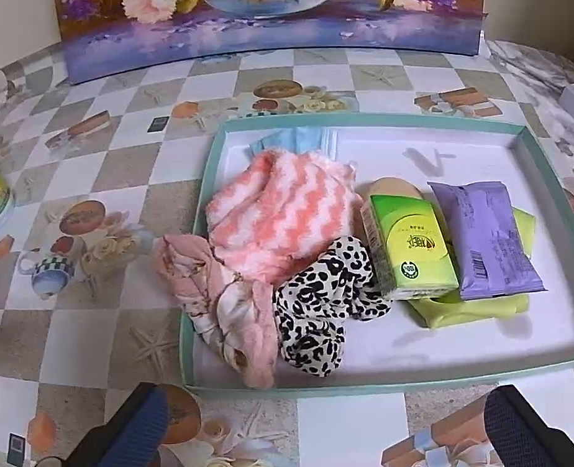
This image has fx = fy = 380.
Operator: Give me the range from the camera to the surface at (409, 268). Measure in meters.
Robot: roughly 0.203 meters
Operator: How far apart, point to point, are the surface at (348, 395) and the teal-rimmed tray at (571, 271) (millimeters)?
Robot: roughly 204 millimeters
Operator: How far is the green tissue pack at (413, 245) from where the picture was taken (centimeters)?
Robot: roughly 21.3 centimeters
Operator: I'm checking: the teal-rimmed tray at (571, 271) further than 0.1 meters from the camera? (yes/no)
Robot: yes
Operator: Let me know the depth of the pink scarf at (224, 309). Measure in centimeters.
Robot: roughly 19.7 centimeters
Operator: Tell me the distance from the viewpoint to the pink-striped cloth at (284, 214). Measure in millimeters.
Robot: roughly 228 millimeters
